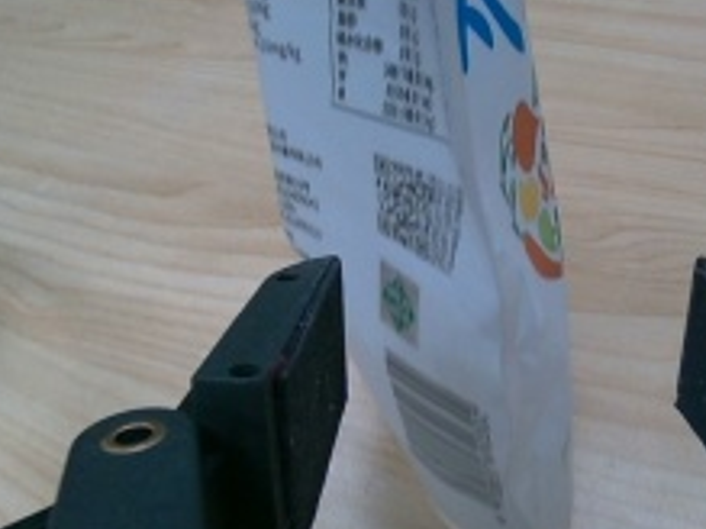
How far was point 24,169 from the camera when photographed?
0.303 meters

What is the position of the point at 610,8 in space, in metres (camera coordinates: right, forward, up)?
(0.129, 0.339, 0.128)

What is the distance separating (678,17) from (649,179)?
0.455ft

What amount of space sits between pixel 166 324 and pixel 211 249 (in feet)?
0.111

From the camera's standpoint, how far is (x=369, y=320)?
117mm

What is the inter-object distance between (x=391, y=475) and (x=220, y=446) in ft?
0.322

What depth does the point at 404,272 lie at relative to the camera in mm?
99

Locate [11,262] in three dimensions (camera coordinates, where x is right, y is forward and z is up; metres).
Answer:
(-0.113, 0.255, 0.000)

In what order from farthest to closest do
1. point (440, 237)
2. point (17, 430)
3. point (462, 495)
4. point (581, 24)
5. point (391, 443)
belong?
1. point (581, 24)
2. point (17, 430)
3. point (391, 443)
4. point (462, 495)
5. point (440, 237)

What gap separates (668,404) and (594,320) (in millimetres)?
33

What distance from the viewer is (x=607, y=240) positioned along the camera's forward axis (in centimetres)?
21.2

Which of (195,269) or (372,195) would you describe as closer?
(372,195)

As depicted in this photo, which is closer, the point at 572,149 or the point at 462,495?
the point at 462,495

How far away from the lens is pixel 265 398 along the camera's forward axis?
0.237 feet

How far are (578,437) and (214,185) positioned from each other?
167mm

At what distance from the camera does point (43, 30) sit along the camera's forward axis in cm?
41.9

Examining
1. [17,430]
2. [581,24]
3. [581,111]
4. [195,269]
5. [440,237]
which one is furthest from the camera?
[581,24]

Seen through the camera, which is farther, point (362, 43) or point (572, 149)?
point (572, 149)

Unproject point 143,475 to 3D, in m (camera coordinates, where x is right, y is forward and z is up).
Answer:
(-0.018, 0.065, -0.019)

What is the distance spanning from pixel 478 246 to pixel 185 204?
19.6cm

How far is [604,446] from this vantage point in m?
0.159

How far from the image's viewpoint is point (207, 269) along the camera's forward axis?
0.772ft

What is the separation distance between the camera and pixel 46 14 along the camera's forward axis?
0.437 meters
